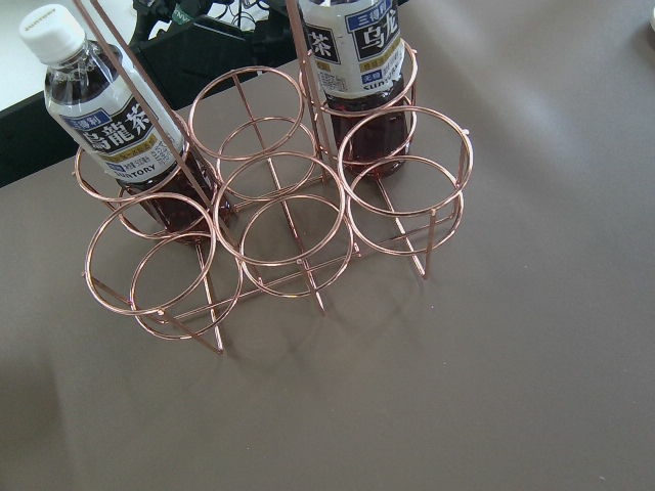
measured depth of the spot at pixel 387,242	40.9cm
the spot at pixel 128,183 depth estimate	34.1cm
farther from lens, the spot at pixel 160,269 or the spot at pixel 188,431	the spot at pixel 160,269
the spot at pixel 443,287 camera depth	38.8cm
the spot at pixel 519,302 depth value	37.5cm
the spot at pixel 188,222 depth value	38.9cm
